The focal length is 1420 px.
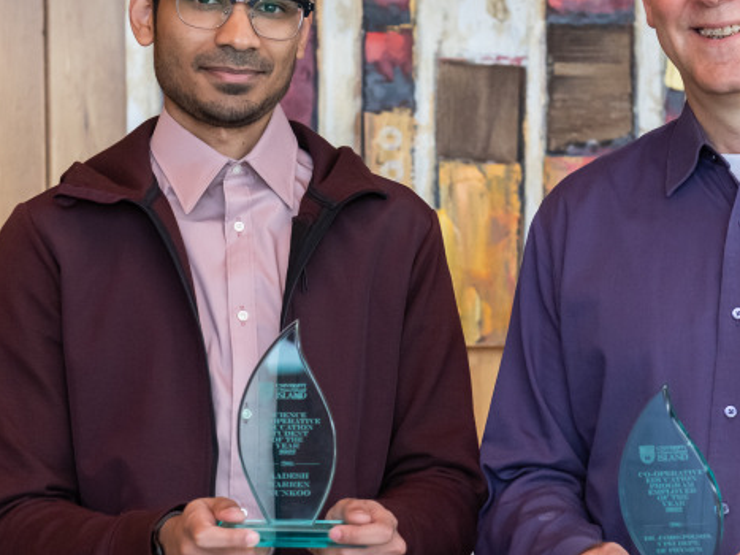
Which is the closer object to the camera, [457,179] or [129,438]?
[129,438]

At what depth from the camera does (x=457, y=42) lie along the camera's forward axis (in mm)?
3194

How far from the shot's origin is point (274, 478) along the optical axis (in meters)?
1.55

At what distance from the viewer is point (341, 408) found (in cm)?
161

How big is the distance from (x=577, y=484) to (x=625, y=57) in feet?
5.96

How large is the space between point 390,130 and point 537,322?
169 cm

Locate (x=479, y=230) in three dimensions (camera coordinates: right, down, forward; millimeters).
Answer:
(249, -106, 3216)

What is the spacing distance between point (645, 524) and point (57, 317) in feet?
2.31

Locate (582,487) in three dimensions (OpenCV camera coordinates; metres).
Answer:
(0.23, 0.23, 1.54)

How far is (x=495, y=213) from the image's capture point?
321 cm

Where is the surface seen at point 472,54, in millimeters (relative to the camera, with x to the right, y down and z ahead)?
(233, -504, 3193)

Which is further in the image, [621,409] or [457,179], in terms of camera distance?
[457,179]

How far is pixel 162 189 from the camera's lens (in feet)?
5.56

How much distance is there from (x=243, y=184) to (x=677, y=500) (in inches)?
25.8

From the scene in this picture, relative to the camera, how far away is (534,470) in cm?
153

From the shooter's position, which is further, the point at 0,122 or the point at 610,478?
the point at 0,122

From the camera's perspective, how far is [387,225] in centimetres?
168

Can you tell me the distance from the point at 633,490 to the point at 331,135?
191cm

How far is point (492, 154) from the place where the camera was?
320cm

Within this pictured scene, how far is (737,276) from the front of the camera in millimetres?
1439

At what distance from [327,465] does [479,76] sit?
1807 millimetres
